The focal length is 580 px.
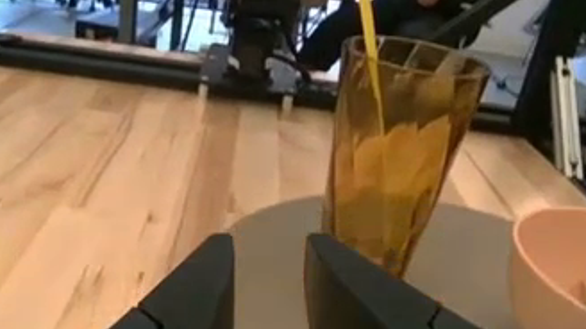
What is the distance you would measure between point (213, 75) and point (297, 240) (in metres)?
0.342

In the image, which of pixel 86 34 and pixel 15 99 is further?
pixel 86 34

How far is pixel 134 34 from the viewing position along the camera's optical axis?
1973 millimetres

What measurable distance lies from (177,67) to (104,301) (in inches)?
18.83

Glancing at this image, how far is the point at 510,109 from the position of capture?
813 mm

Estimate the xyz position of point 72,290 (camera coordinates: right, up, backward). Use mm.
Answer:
(-137, -78, -346)

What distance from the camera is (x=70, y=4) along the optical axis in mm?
4078

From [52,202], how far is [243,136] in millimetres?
243

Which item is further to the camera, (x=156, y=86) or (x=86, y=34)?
(x=86, y=34)

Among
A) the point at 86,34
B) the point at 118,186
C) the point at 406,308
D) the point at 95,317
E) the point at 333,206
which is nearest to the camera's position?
the point at 406,308

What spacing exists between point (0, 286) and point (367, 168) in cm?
23.8

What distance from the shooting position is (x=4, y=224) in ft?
1.299

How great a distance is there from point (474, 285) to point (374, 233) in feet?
0.347

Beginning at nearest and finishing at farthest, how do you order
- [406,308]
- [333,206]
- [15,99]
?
[406,308] → [333,206] → [15,99]

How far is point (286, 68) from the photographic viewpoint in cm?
76.4

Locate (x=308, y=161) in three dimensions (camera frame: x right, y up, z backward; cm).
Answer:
(1.3, 0.3, -59.6)

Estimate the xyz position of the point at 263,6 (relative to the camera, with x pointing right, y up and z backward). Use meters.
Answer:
(-0.037, 0.190, -0.695)

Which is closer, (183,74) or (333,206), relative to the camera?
(333,206)

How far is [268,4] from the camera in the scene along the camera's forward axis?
0.694 metres

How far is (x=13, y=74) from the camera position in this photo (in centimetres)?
68.7

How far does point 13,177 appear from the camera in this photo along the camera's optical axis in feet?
1.499

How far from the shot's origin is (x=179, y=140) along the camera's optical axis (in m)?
0.587
